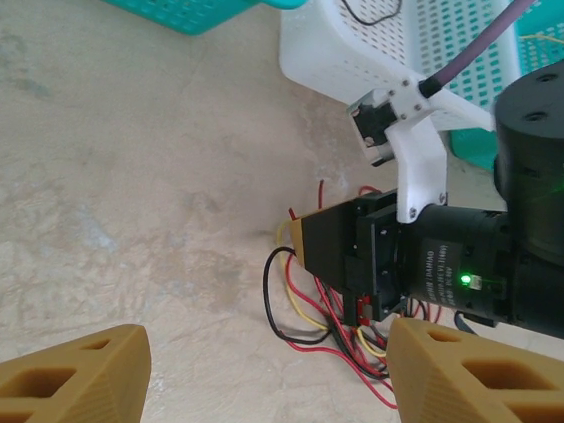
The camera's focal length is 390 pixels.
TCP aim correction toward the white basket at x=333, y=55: Right 2.0 inches / up 1.5 inches.
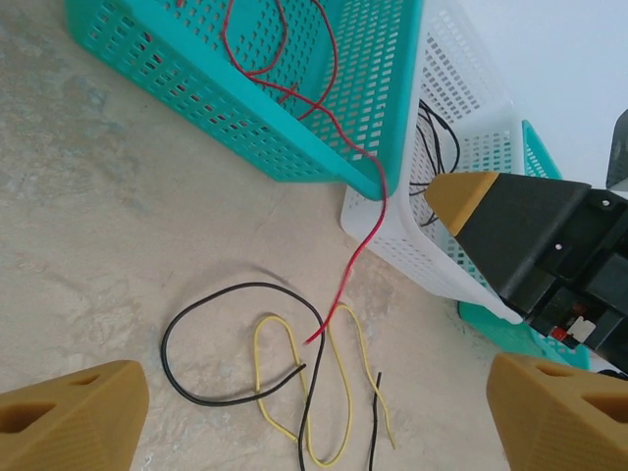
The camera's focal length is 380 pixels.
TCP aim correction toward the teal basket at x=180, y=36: Left 2.5 inches / up 3.0 inches.
